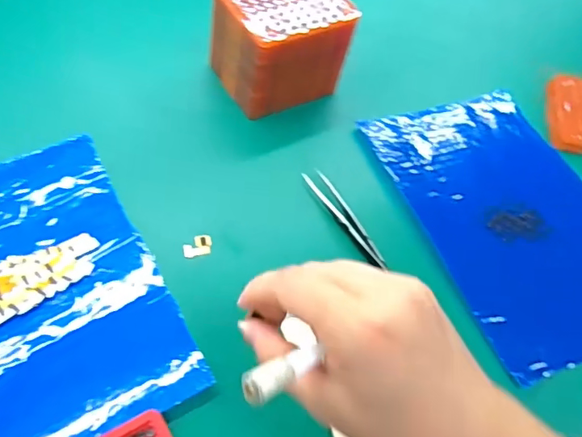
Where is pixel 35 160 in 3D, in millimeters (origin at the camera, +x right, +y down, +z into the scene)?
(-200, -45, 368)

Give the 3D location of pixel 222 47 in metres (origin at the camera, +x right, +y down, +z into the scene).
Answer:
(-0.059, -0.143, 0.415)

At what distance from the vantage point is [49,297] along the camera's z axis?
31.2 cm

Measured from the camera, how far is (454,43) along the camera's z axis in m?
0.54

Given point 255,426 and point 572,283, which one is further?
point 572,283

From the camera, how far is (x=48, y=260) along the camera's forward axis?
32.6 centimetres

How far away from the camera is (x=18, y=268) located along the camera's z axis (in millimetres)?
320

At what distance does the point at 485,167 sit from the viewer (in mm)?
433

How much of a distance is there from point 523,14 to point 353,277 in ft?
1.54

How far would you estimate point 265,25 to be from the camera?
0.37 metres

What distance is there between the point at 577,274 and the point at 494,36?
0.28 m

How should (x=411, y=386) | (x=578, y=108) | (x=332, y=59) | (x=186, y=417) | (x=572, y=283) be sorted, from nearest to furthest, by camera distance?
(x=411, y=386) < (x=186, y=417) < (x=572, y=283) < (x=332, y=59) < (x=578, y=108)

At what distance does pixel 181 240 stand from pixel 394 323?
192mm

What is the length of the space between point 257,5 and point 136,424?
30.8 centimetres

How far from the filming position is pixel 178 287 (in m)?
0.33

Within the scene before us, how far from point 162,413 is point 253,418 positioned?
0.176ft

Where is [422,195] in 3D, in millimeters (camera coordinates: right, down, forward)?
(96, -18, 403)

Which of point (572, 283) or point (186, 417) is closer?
point (186, 417)

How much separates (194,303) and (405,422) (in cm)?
16.9

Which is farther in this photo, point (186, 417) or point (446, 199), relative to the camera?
point (446, 199)

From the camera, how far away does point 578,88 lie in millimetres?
481

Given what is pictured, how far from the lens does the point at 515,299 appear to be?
36.8cm

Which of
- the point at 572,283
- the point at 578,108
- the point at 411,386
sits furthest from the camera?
the point at 578,108
